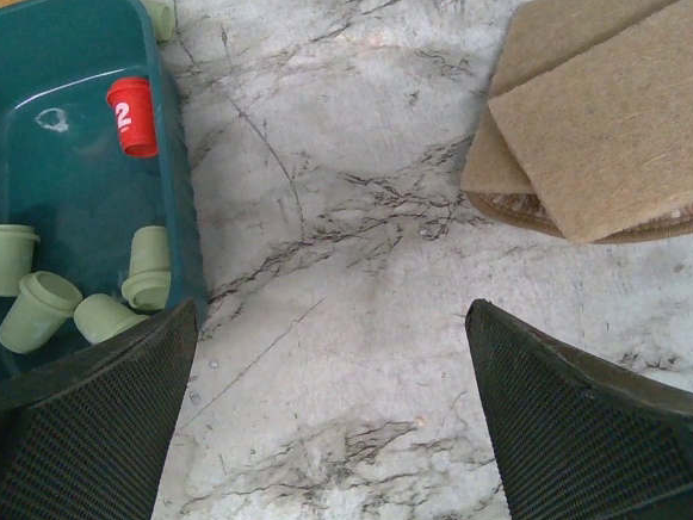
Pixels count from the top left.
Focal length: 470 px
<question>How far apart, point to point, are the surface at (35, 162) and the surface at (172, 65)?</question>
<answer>4.7 inches</answer>
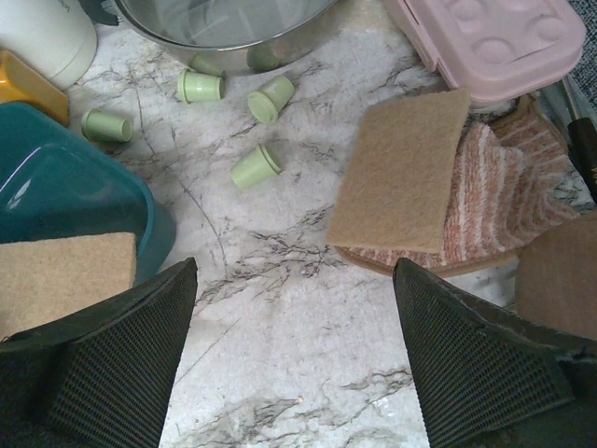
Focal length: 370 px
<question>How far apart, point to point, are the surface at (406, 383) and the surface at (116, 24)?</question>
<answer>16.7 inches</answer>
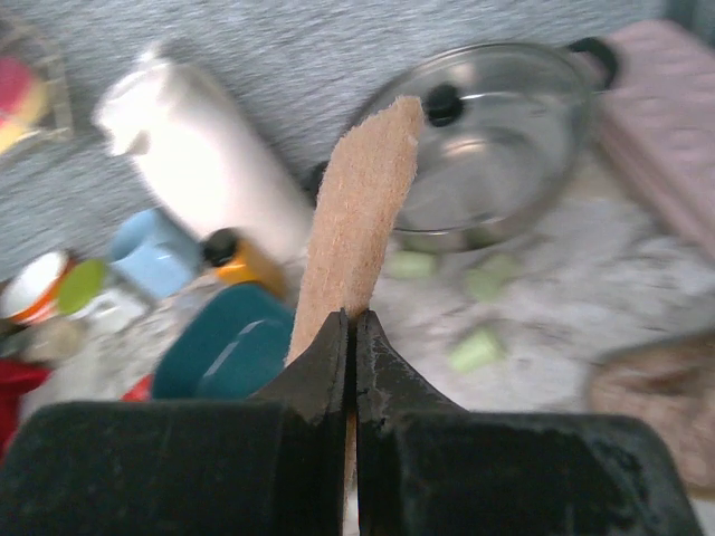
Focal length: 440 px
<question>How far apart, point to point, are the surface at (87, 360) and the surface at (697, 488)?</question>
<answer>27.4 inches</answer>
